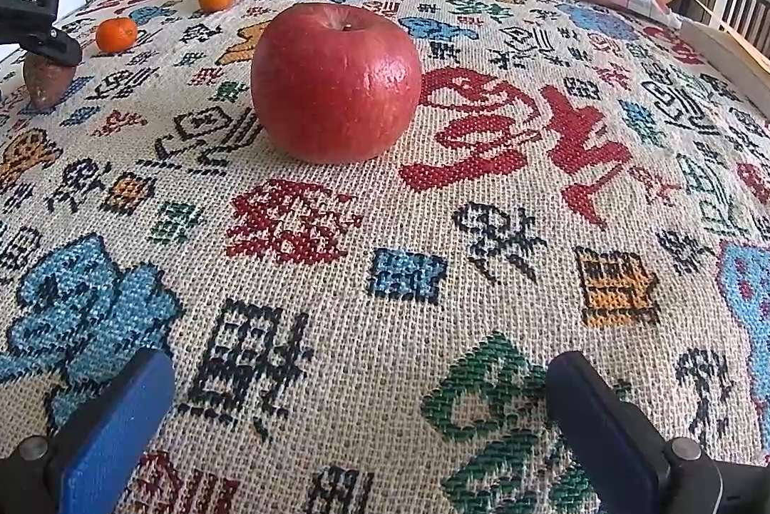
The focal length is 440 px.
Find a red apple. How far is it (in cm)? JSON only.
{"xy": [336, 84], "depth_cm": 13.8}
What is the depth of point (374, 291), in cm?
13.0
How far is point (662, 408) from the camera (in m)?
0.097
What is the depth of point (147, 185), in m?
0.162
